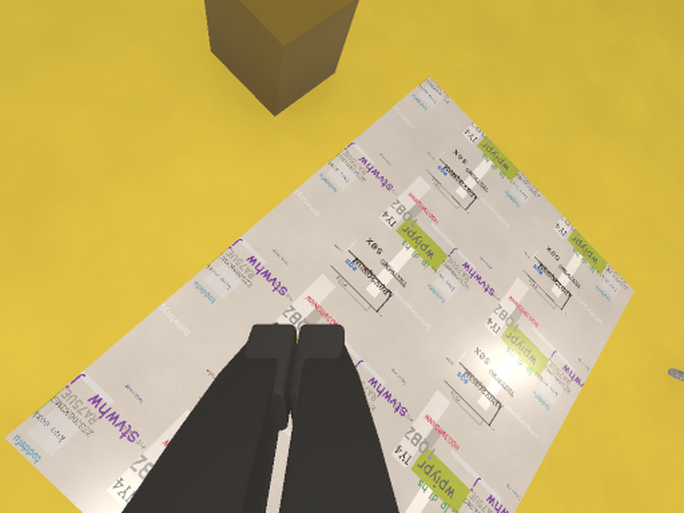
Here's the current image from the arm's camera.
Need to know: does aligning with the sheet of paper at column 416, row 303 require a leftward move of the jaws? -> no
If I'm looking through this camera, how far away is the sheet of paper? -> approximately 20.0 centimeters
Looking through the wrist camera, do I go up or down to face the block head-on? -> up
Does the TCP fall short of the spot at column 116, row 354 after 4 centimeters along its heading? -> yes
Quick one: fingertip distance to the spot at column 94, row 378? -> approximately 12.4 centimeters
Sideways move to line up with the block, please. -> left by 1.8 centimeters
Where is the spot at column 615, row 404 relative to my fingertips, in my own frame? -> right by 18.4 centimeters, down by 13.0 centimeters, forward by 8.5 centimeters
